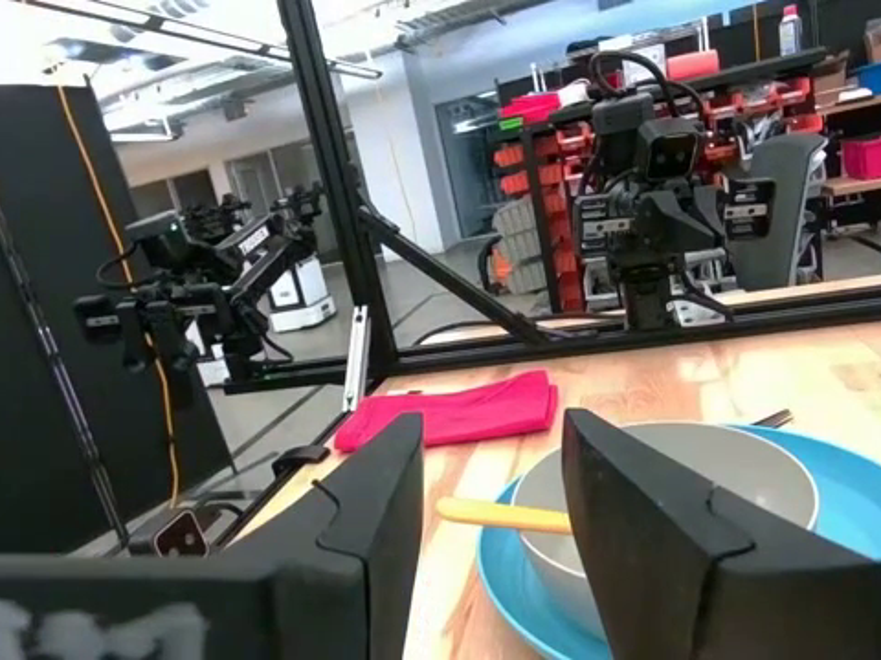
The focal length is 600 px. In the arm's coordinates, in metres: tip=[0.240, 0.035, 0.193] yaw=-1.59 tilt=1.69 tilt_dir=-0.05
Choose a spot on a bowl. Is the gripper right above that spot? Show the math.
Bowl: at (738, 459)
Where the gripper would land: below the picture
Gap right in the picture ≈ 0.151 m
Gap up in the picture ≈ 0.241 m
Picture right, in the arm's axes = (cos(yaw), sin(yaw)) = (cos(-1.59), sin(-1.59)) = (-0.019, -1.000)
Picture up, in the arm's axes = (-sin(yaw), cos(yaw)) = (1.000, -0.019)
Move = gap right * picture right + gap up * picture up = 0.151 * (-0.019, -1.000) + 0.241 * (1.000, -0.019) = (0.238, -0.156) m
Target = tip + move = (0.240, 0.035) + (0.238, -0.156) = (0.478, -0.121) m
Length of the move = sqrt(0.238^2 + (-0.156)^2) = 0.285 m
Lined up (within 0.02 m)? 0.285 >= 0.02, so no
